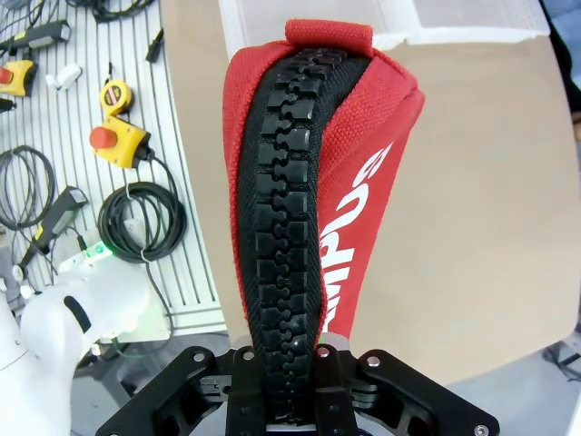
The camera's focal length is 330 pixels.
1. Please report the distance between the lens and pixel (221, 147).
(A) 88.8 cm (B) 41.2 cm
B
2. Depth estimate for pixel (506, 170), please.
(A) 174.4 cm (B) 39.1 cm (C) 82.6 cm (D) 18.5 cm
B
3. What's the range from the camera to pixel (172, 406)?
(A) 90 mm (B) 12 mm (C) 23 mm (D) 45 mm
A
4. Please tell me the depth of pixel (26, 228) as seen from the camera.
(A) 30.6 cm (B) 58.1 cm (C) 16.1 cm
B
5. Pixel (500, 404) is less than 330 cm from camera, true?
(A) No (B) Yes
B
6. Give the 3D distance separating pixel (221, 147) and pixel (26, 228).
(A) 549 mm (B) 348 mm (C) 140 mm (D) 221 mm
A
